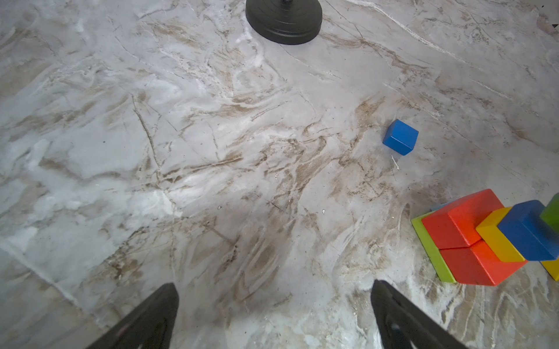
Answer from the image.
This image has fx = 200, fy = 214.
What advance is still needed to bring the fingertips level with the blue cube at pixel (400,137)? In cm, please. About 16.5 centimetres
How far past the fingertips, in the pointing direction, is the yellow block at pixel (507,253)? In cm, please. About 5.0 centimetres
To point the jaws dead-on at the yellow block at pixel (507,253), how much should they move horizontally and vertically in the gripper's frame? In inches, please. Right: 7.1 inches, down: 1.0 inches
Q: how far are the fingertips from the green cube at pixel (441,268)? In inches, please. About 7.4 inches
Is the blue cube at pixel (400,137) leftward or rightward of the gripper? Right
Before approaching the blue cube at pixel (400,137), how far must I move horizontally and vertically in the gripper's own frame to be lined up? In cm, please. Right: 14.8 centimetres, up: 3.0 centimetres
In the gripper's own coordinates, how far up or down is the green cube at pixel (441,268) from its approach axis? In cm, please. Down: 6.4 centimetres
